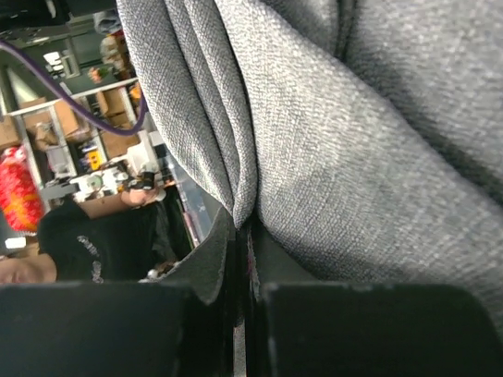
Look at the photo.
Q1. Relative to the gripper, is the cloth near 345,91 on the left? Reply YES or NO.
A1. NO.

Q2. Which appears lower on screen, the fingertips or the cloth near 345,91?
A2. The fingertips.

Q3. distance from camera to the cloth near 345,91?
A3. About 8 cm.

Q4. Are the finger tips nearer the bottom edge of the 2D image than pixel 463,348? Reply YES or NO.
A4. NO.

